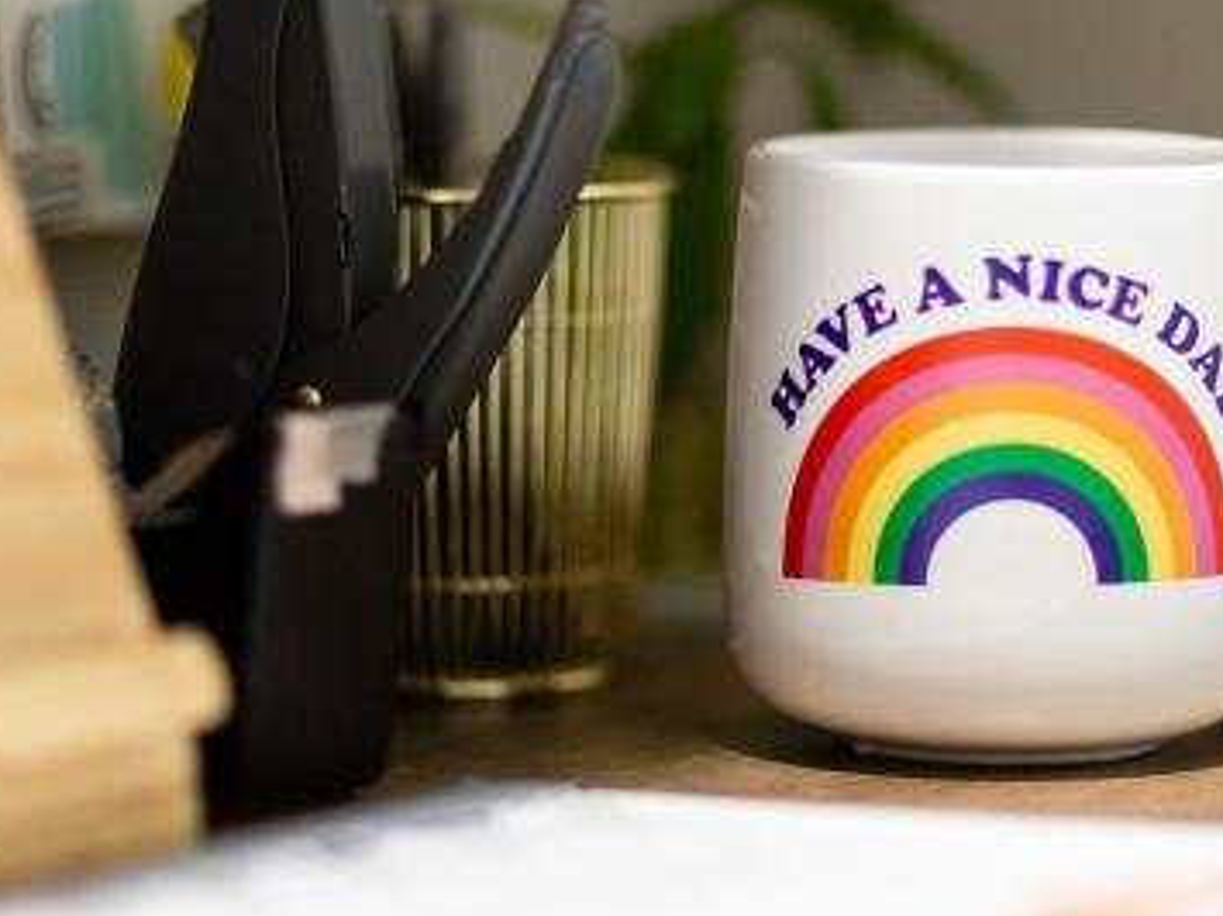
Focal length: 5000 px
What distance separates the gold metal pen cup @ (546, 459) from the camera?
91.3 cm
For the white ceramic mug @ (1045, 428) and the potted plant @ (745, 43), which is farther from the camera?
the potted plant
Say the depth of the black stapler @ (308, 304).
81.4 cm
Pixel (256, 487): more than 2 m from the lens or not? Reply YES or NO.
NO
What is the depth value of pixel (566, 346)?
90.9 cm
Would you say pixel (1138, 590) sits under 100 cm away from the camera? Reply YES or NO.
YES
